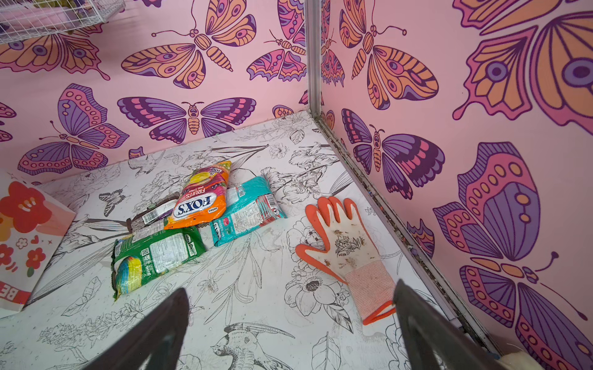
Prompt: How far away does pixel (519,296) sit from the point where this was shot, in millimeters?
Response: 263 millimeters from the camera.

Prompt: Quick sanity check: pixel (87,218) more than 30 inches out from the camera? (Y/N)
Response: N.

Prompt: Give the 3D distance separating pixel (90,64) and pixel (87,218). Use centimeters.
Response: 35.3 centimeters

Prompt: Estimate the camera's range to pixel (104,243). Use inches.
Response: Pixel (104,243) sits about 17.9 inches away.

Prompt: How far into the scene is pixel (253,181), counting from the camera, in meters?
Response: That's 0.477 meters.

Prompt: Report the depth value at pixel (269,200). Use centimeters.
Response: Around 43.8 centimeters.

